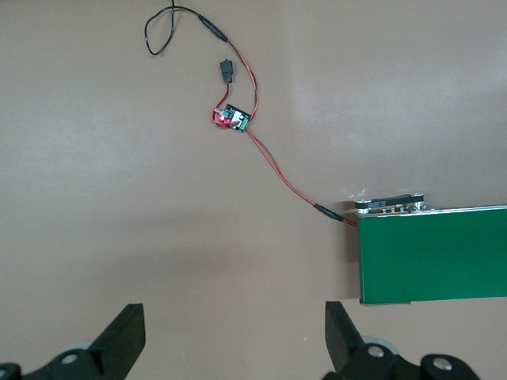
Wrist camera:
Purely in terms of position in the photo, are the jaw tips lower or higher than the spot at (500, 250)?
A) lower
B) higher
A) lower
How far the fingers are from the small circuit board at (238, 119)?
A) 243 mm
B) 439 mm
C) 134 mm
B) 439 mm
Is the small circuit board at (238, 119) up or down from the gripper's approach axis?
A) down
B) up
B) up
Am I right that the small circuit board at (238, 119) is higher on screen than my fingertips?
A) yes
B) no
A) yes
